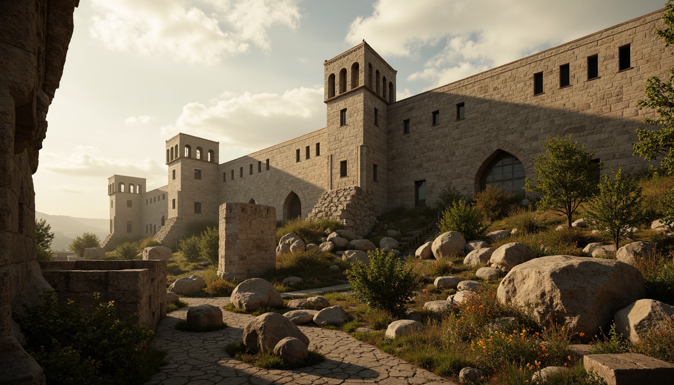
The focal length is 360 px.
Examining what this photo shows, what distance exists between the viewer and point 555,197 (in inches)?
506

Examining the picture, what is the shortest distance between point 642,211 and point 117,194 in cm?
5058

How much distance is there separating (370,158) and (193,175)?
63.9 feet

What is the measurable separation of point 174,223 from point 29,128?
3047cm

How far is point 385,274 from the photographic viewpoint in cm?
786

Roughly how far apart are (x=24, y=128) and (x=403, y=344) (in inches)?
223

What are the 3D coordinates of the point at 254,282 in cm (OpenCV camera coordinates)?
(-217, 236, 941)

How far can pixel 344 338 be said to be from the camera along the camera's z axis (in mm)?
6562

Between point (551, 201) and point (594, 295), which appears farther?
point (551, 201)

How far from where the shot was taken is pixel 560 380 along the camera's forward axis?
4121mm

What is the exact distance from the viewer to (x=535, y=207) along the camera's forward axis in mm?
16344

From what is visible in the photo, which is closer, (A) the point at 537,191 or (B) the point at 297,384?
(B) the point at 297,384

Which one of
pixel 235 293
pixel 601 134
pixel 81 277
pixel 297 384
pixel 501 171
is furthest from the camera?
pixel 501 171

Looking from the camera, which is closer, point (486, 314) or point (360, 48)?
point (486, 314)

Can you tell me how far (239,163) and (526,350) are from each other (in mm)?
30410

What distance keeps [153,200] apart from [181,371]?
43.7 metres

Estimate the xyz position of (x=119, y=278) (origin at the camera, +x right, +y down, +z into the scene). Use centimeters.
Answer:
(-333, 132, 548)

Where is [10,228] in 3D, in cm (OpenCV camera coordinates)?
(-294, 32, 323)

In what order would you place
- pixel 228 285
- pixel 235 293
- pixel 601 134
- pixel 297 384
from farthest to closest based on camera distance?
1. pixel 601 134
2. pixel 228 285
3. pixel 235 293
4. pixel 297 384

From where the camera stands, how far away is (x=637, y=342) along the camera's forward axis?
504 centimetres

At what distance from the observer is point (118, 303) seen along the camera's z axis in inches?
215

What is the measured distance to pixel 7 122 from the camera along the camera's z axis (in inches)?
119

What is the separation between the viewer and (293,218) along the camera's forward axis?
2788cm
